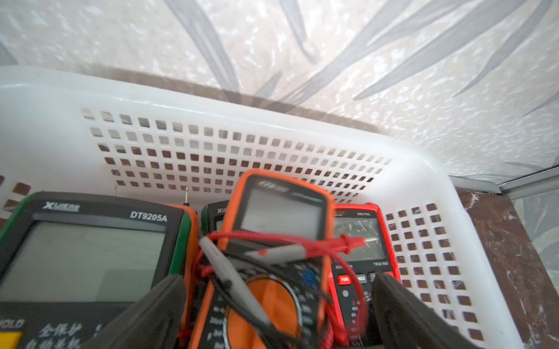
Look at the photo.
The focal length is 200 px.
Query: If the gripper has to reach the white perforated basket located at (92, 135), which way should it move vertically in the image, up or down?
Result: up
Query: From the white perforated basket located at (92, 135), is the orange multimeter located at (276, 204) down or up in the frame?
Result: down
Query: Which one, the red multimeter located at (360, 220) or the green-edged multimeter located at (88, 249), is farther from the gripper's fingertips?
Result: red multimeter
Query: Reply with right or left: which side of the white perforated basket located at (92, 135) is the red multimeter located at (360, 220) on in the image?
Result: right
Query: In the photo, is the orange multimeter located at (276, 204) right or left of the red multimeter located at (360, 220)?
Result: left
